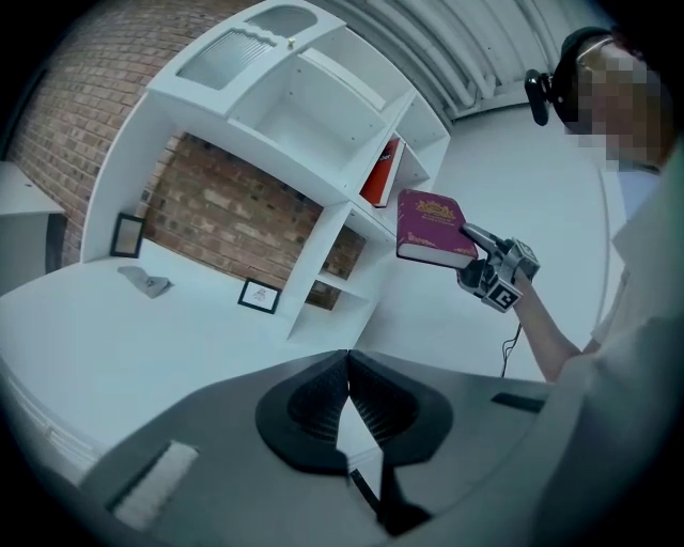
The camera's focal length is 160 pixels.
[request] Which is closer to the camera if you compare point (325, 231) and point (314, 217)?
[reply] point (325, 231)
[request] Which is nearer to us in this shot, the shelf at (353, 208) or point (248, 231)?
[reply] shelf at (353, 208)
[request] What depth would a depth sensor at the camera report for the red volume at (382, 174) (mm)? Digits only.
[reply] 477
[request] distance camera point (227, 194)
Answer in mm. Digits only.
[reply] 534
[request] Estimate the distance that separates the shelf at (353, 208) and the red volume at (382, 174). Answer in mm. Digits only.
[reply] 158
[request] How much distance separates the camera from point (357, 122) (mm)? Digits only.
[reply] 481
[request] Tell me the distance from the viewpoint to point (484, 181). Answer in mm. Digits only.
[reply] 713
